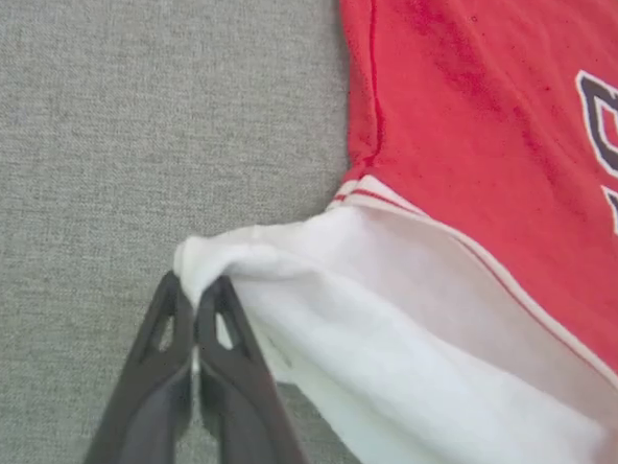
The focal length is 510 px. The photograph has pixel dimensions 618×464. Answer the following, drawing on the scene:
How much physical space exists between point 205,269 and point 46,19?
0.131m

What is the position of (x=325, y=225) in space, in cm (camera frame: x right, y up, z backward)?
(0.4, 0.2, -15.8)

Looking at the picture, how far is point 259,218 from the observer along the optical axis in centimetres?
17.1

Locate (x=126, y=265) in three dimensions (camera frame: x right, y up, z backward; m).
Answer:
(-0.057, -0.010, -0.153)

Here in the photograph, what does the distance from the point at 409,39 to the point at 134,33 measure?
0.102 meters

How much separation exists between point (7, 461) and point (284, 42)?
0.169 meters

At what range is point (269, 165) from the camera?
0.177m

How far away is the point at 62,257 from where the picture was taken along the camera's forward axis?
147 millimetres

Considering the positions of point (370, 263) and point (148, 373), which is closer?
point (148, 373)

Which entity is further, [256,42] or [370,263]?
[256,42]

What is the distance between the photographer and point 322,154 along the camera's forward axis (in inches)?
7.28

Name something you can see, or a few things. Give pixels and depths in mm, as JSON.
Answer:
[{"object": "white sleeve", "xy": [448, 393], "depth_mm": 131}]

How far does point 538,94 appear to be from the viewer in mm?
221

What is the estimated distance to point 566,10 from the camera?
0.799 feet

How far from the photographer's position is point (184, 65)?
7.00 inches

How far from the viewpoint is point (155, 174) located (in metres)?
0.164

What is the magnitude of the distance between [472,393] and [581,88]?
0.489 feet

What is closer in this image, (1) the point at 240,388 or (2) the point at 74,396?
(1) the point at 240,388
